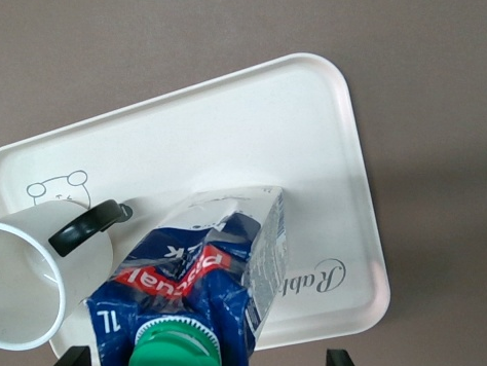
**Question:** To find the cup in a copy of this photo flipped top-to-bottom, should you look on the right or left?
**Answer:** Left

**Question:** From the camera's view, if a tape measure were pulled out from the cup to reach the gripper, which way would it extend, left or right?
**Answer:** Right

